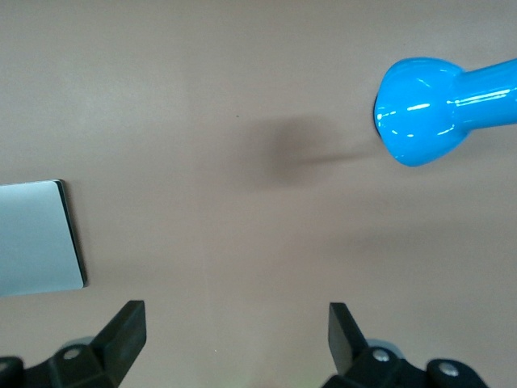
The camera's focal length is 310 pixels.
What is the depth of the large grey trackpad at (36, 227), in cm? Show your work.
Real size: about 21.2 cm
Edges: (32, 183), (43, 292)
Apparent size = sqrt((43 - 32)^2 + (292 - 183)^2) = 110 px
Depth = focal length * real size / apparent size = 310 * 21.2 / 110 = 59.7 cm
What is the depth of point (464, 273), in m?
0.613
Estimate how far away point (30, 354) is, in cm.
62.8
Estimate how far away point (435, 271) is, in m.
0.611
